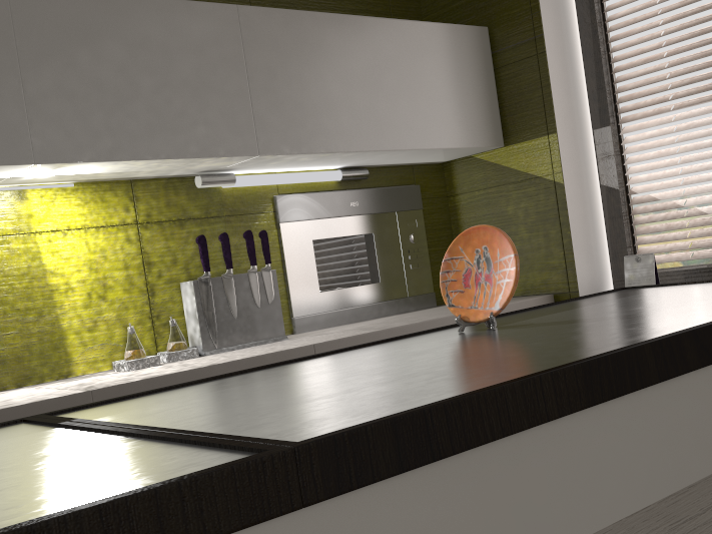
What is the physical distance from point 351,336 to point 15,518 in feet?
6.22

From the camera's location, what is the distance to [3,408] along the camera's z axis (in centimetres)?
192

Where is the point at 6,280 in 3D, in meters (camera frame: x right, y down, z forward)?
(-0.94, 0.04, 2.40)

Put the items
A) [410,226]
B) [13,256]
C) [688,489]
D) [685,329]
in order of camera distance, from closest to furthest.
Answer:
1. [685,329]
2. [688,489]
3. [13,256]
4. [410,226]

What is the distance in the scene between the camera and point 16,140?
6.94 feet

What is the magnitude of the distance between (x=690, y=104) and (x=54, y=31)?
1937 mm

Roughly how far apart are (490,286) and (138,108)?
1.16m

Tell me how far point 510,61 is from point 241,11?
3.51 feet

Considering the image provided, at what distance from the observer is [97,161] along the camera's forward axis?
2239mm

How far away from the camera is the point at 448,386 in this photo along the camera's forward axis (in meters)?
1.00

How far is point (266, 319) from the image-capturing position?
8.96 feet

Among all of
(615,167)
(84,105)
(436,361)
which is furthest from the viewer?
(615,167)

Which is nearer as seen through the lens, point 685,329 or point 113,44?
point 685,329

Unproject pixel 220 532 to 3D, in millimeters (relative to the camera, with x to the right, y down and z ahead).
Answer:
(-108, 211, 700)

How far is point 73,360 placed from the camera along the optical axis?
249cm

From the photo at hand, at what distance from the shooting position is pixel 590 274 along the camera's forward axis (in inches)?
122

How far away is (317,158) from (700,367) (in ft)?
5.89

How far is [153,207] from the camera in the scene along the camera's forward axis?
2.69 m

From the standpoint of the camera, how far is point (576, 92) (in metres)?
3.14

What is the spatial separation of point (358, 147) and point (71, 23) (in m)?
0.93

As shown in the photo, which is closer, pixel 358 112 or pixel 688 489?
pixel 688 489

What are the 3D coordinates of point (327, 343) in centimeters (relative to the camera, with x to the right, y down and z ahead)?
(-8, 21, 248)

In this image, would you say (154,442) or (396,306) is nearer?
(154,442)
